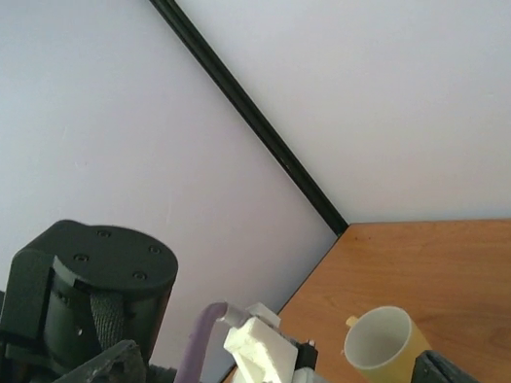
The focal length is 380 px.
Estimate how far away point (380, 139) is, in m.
0.632
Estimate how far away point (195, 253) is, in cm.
77.0
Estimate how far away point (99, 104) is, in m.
0.681
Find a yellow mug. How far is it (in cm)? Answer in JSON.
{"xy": [385, 349], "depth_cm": 43.4}
